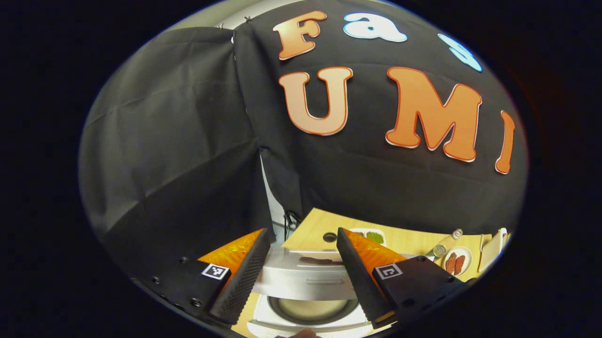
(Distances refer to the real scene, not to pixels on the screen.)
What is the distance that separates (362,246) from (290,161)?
0.788 m

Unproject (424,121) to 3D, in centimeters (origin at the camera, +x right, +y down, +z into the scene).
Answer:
(38.0, -17.3, 32.0)

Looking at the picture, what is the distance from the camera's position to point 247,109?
756 mm

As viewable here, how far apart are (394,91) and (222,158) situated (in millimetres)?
767

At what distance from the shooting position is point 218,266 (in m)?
0.064

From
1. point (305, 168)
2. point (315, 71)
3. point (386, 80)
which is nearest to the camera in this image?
point (386, 80)

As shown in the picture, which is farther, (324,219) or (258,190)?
(258,190)

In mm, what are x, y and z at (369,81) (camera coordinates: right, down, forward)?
(224, -333, 370)

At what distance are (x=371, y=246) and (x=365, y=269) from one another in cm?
3.3

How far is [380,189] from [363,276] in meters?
0.564

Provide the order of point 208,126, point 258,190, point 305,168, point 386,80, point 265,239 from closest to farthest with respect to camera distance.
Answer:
1. point 265,239
2. point 386,80
3. point 208,126
4. point 305,168
5. point 258,190

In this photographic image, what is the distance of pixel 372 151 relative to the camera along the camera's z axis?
1.645ft

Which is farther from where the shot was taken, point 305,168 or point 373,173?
point 305,168

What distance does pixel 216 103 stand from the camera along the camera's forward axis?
1.886ft

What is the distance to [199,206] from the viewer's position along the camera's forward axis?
1.807ft

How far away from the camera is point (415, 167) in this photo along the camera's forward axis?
0.412 metres

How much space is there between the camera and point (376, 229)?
0.543m

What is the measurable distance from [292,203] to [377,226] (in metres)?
0.629

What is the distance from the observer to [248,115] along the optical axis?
777mm

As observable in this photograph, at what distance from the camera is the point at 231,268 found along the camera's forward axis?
7.0 cm

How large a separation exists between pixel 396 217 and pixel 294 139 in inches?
25.86

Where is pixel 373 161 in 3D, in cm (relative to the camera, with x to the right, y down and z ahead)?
(27.0, -4.1, 51.8)

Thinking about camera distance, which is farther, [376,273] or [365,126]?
[365,126]
